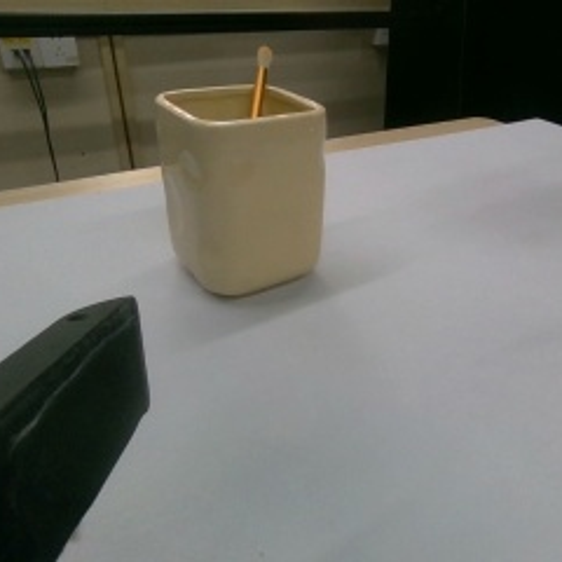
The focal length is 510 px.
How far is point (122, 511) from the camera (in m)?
0.193
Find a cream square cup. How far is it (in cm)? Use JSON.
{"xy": [242, 162], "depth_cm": 26.7}
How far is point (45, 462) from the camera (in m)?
0.064
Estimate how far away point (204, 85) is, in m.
1.533
